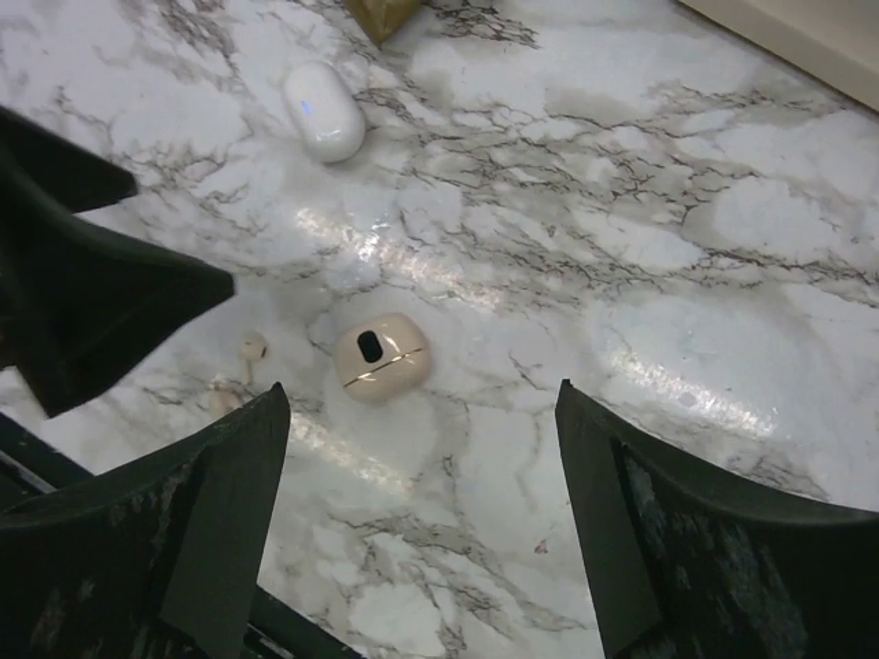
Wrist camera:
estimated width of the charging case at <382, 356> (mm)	56
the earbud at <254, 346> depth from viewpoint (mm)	336
